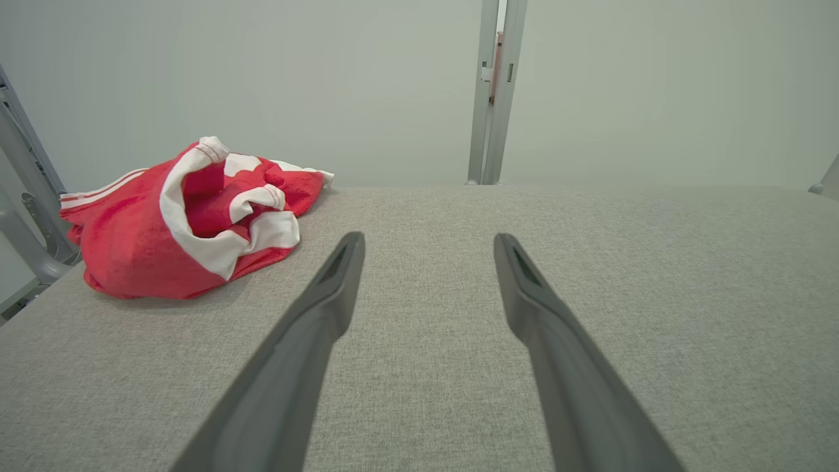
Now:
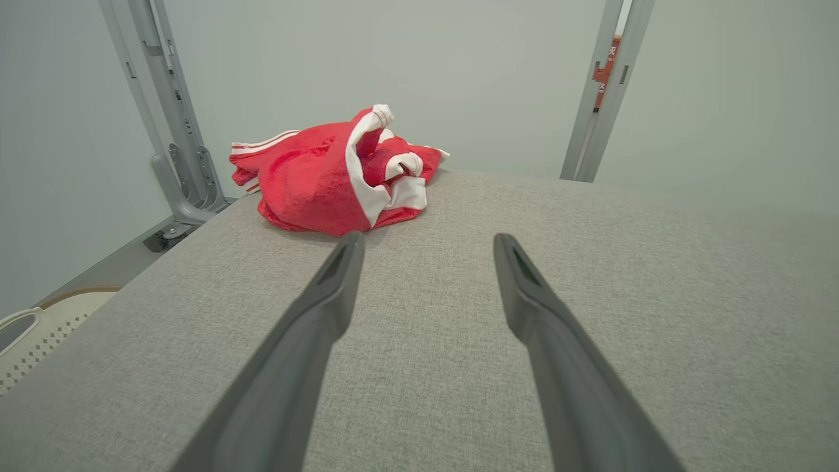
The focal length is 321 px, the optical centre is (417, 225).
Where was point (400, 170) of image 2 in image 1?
[248, 210]
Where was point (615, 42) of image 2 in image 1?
[498, 43]
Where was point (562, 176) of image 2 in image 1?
[469, 176]
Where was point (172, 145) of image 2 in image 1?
[25, 195]
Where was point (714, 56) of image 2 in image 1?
[587, 48]
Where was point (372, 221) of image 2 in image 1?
[226, 273]
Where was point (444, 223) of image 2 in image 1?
[320, 260]
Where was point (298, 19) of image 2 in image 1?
[156, 37]
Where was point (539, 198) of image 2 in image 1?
[429, 212]
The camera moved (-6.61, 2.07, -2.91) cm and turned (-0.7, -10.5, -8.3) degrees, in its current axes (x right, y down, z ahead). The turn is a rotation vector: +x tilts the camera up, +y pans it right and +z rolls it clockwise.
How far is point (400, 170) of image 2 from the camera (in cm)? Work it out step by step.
In image 1: (248, 210)
Lens distortion: small
Corrected for the turn = (248, 210) rotated by (0.7, 10.5, 8.3) degrees = (321, 189)
Parallax in x = 321 − 400 = -79 px
Pixels from centre = 321 − 417 = -96 px
Depth = (focal length × move right − pixels from centre × move ahead) / parallax = (321 × (-6.61) − (-96) × (-2.91)) / (-79) = (-2121.81 − 279.36) / (-79) = -2401.17 / (-79) = 30.4 cm
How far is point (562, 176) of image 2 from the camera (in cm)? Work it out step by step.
In image 1: (469, 176)
Lens distortion: small
Corrected for the turn = (469, 176) rotated by (0.7, 10.5, 8.3) degrees = (539, 182)
Parallax in x = 539 − 562 = -23 px
Pixels from centre = 539 − 417 = 122 px
Depth = (focal length × move right − pixels from centre × move ahead) / parallax = (321 × (-6.61) − 122 × (-2.91)) / (-23) = (-2121.81 − (-355.02)) / (-23) = -1766.79 / (-23) = 76.8 cm
